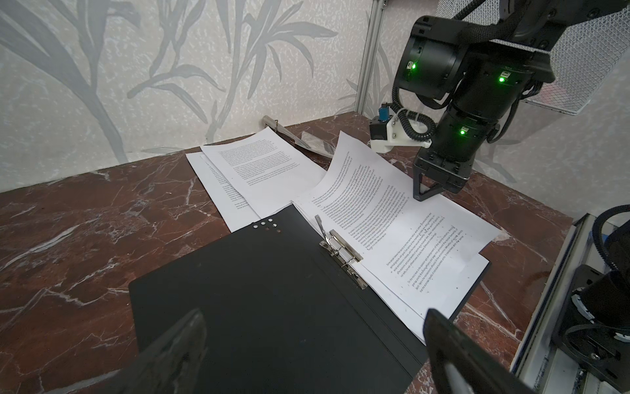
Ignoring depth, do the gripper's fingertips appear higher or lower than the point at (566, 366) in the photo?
Higher
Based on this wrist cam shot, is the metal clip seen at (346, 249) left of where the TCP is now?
No
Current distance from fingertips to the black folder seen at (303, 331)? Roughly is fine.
0.21 m
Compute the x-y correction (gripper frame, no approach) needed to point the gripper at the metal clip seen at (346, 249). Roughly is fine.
Right: 0.06 m / down: 0.14 m
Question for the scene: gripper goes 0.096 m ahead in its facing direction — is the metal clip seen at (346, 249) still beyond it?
Yes
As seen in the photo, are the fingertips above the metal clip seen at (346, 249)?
No
